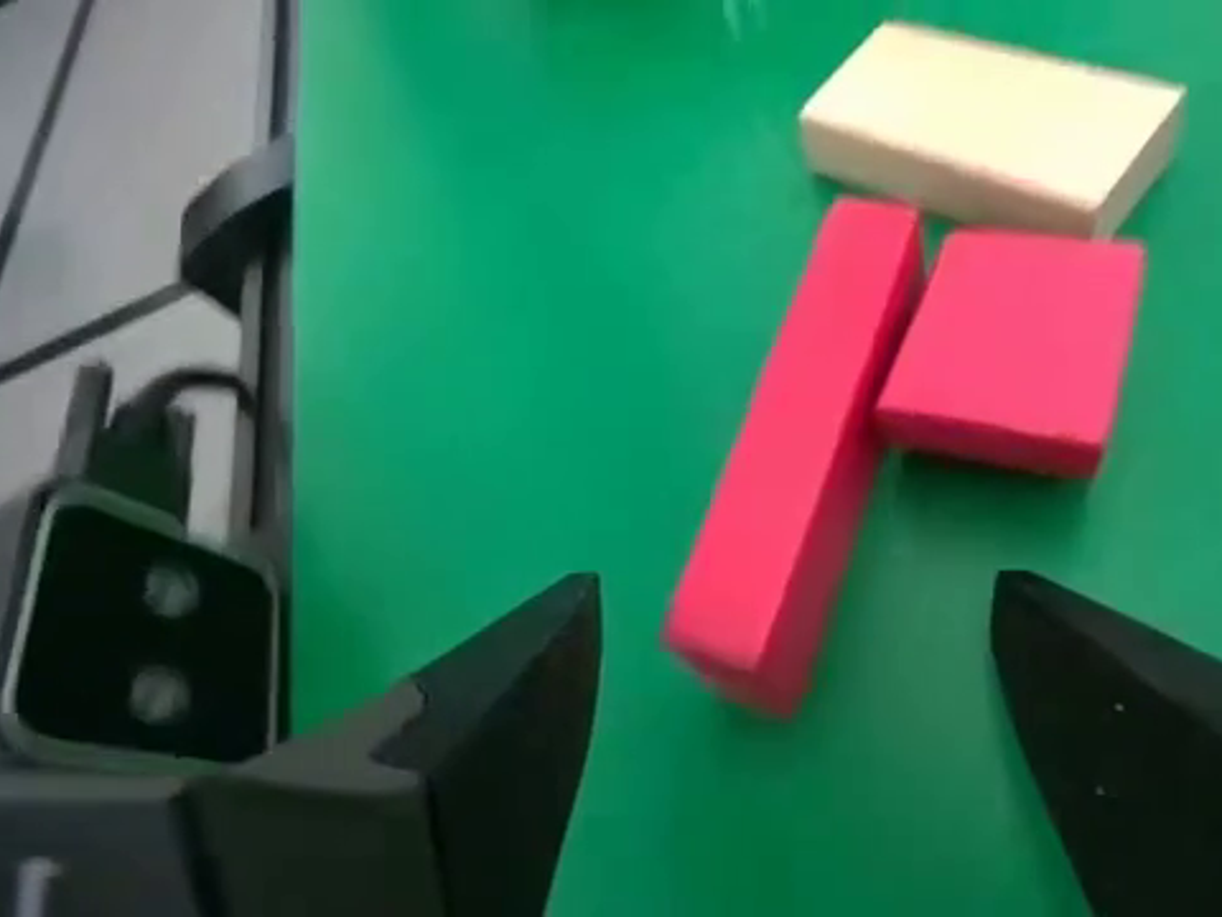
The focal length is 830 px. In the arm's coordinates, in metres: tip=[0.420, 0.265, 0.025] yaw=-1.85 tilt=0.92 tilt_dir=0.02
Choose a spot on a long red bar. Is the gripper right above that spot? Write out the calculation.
Long red bar: at (793, 447)
Where the gripper would land: (793, 604)
Gap right in the picture: about 0.002 m
Gap up in the picture: about 0.020 m
Picture right, in the arm's axes = (cos(yaw), sin(yaw)) = (cos(-1.85), sin(-1.85)) = (-0.276, -0.961)
Picture up, in the arm's axes = (-sin(yaw), cos(yaw)) = (0.961, -0.276)
Move = gap right * picture right + gap up * picture up = 0.002 * (-0.276, -0.961) + 0.020 * (0.961, -0.276) = (0.019, -0.007) m
Goal = tip + move = (0.420, 0.265) + (0.019, -0.007) = (0.439, 0.258) m
Length of the move = sqrt(0.019^2 + (-0.007)^2) = 0.02025 m
Lined up (within 0.02 m)? 0.02025 >= 0.02, so no
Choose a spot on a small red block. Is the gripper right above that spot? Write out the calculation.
Small red block: at (1014, 345)
Where the gripper would land: (793, 604)
Gap right in the picture: about 0.034 m
Gap up in the picture: about 0.035 m
Picture right, in the arm's axes = (cos(yaw), sin(yaw)) = (cos(-1.85), sin(-1.85)) = (-0.276, -0.961)
Picture up, in the arm's axes = (-sin(yaw), cos(yaw)) = (0.961, -0.276)
Move = gap right * picture right + gap up * picture up = 0.034 * (-0.276, -0.961) + 0.035 * (0.961, -0.276) = (0.024, -0.042) m
Goal = tip + move = (0.420, 0.265) + (0.024, -0.042) = (0.444, 0.223) m
Length of the move = sqrt(0.024^2 + (-0.042)^2) = 0.048 m
Lined up (within 0.02 m)? 0.048 >= 0.02, so no
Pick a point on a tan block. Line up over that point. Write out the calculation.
Tan block: at (991, 126)
Where the gripper would land: (793, 604)
Gap right in the picture: about 0.039 m
Gap up in the picture: about 0.087 m
Picture right, in the arm's axes = (cos(yaw), sin(yaw)) = (cos(-1.85), sin(-1.85)) = (-0.276, -0.961)
Picture up, in the arm's axes = (-sin(yaw), cos(yaw)) = (0.961, -0.276)
Move = gap right * picture right + gap up * picture up = 0.039 * (-0.276, -0.961) + 0.087 * (0.961, -0.276) = (0.073, -0.061) m
Goal = tip + move = (0.420, 0.265) + (0.073, -0.061) = (0.493, 0.204) m
Length of the move = sqrt(0.073^2 + (-0.061)^2) = 0.095 m
Lined up already (within 0.02 m)? 0.095 >= 0.02, so no
